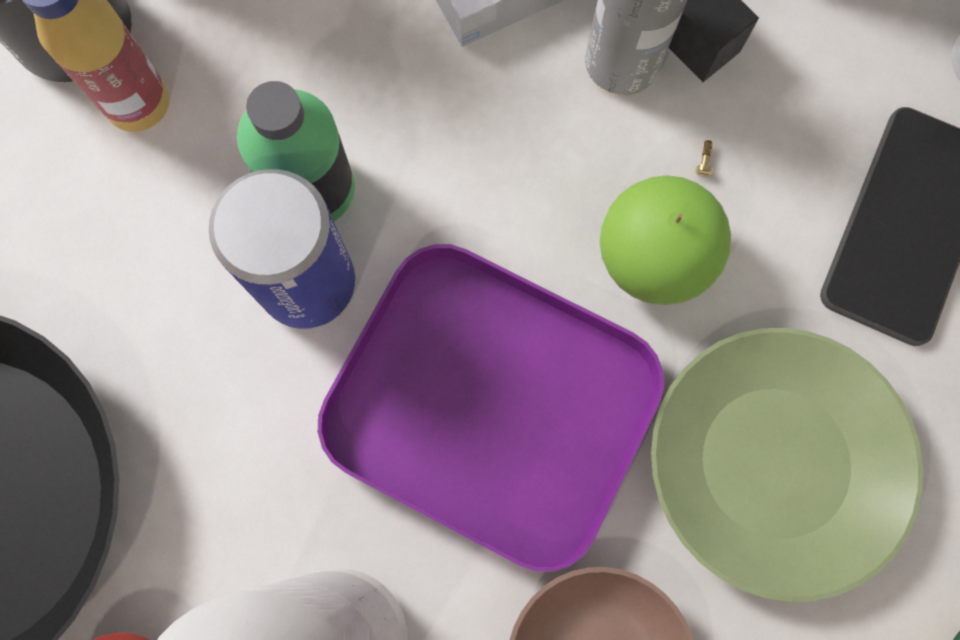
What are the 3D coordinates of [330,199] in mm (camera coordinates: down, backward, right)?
(-78, -595, -96)

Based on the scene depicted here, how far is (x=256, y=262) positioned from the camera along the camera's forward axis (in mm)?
497

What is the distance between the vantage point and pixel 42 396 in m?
0.60

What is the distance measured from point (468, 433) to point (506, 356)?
56mm

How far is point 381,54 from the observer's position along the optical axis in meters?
0.66

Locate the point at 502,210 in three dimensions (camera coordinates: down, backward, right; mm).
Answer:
(-75, -633, 15)

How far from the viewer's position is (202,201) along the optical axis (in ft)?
2.08

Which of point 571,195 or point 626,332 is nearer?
point 626,332

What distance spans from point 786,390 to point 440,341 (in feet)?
0.75

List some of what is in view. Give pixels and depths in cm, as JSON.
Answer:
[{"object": "bolt", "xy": [705, 161], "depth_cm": 63.3}, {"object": "plate", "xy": [787, 464], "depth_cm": 59.2}]

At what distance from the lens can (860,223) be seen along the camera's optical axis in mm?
624

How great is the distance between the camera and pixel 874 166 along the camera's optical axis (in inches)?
24.93

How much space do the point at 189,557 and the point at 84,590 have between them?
0.213ft

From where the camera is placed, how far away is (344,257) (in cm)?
56.5

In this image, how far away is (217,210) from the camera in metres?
0.50

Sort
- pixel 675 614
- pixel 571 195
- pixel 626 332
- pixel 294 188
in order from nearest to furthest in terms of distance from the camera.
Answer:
pixel 294 188, pixel 675 614, pixel 626 332, pixel 571 195

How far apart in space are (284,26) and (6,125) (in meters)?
0.20

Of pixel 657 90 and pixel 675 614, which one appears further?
pixel 657 90
